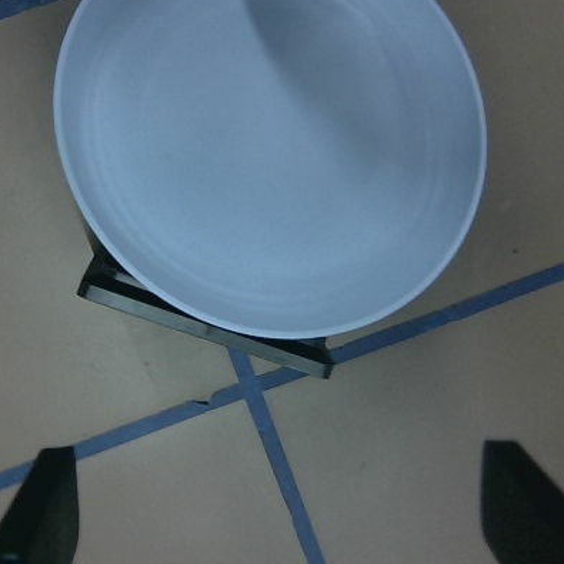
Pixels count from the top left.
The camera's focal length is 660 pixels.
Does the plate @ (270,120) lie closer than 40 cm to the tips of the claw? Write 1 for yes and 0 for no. 1
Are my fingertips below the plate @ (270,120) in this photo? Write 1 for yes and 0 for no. 1
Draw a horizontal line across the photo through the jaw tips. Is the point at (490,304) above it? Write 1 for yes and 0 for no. 1
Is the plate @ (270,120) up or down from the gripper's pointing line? up
